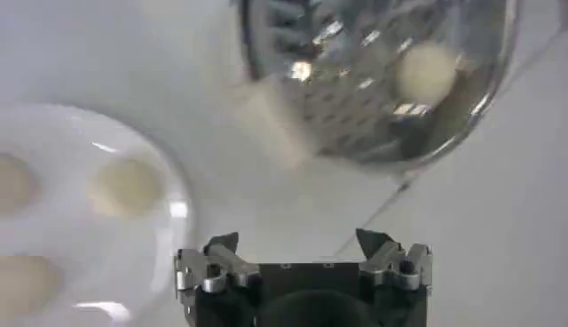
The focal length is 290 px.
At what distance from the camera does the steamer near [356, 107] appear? 34.0 cm
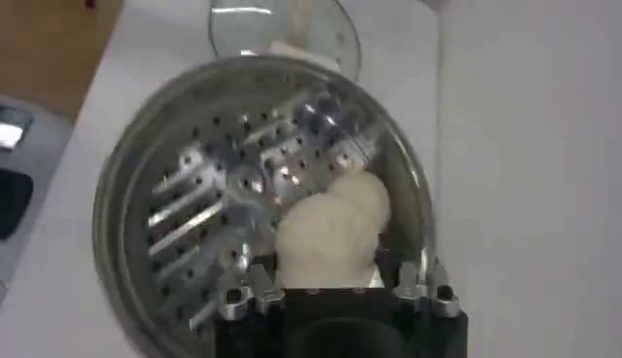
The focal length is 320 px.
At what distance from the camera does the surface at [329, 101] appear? 34.6 cm
